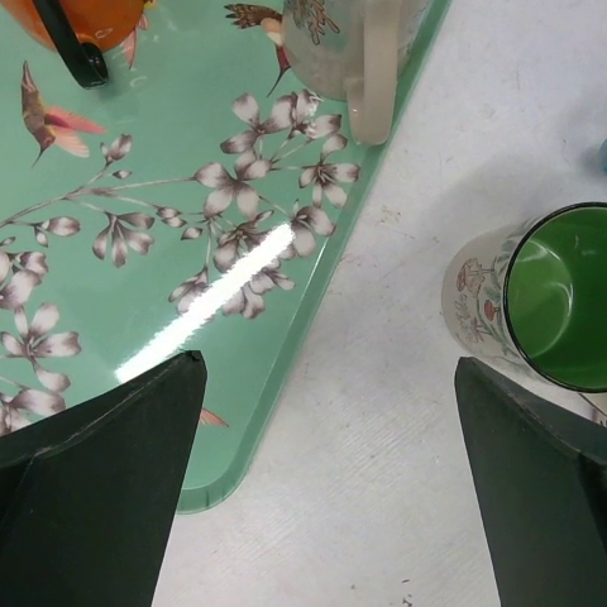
Prompt: Which side of the frame, right or left, holds the tray at x=170, y=152?
Response: Left.

Prompt: From the middle of the image, which direction, left or right, should a sideways sweep go so that it reaches the border having never met the tray at x=170, y=152?
Response: Right.

